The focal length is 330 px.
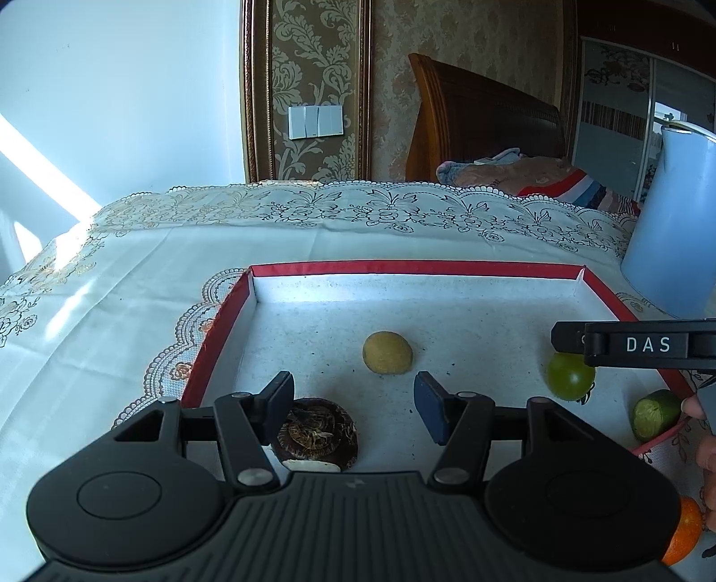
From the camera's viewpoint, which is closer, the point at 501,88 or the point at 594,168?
the point at 501,88

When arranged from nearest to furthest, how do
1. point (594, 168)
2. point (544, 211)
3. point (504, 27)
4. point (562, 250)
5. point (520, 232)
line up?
point (562, 250), point (520, 232), point (544, 211), point (504, 27), point (594, 168)

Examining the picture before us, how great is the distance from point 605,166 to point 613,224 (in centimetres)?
309.4

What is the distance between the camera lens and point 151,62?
51.6cm

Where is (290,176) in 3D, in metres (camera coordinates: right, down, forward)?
(-0.171, -0.325, 0.847)

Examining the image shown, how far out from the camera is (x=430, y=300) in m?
0.274

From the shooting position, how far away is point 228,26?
55.2 centimetres

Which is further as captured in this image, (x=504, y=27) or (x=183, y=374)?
(x=504, y=27)

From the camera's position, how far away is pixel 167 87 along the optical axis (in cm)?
57.2

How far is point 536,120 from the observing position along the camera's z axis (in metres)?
1.617

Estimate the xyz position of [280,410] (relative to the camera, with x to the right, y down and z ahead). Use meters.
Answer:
(-0.028, 0.042, 0.120)

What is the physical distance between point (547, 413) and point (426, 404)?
0.161 ft

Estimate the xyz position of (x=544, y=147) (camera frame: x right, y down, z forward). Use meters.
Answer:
(1.219, -0.966, 1.743)

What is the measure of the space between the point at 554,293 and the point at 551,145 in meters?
2.202

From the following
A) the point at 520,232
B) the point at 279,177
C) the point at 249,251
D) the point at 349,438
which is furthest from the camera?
the point at 279,177

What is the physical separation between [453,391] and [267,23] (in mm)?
853

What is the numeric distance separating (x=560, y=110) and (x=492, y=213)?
243.9cm

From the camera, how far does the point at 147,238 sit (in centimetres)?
38.4

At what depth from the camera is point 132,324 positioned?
0.242 m

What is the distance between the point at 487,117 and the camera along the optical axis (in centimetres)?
123.2

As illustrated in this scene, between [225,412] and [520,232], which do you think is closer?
[225,412]

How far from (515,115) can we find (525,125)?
0.495ft

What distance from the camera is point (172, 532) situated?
0.132ft
